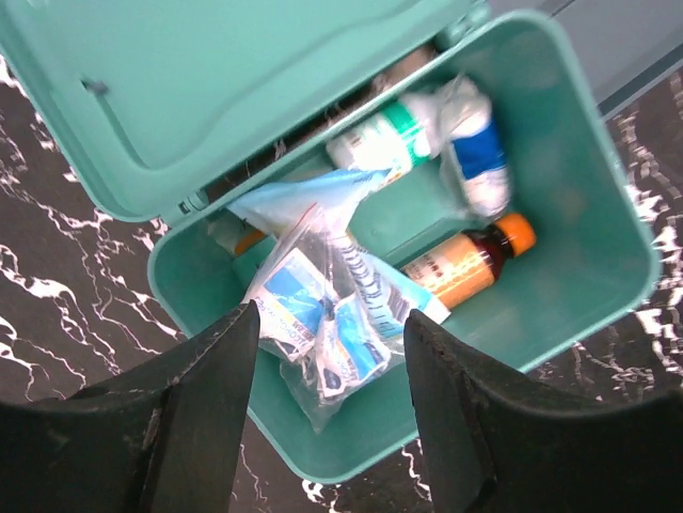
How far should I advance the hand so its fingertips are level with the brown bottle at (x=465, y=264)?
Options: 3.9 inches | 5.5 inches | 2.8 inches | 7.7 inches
3.9 inches

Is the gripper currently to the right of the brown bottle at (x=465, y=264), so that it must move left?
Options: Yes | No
No

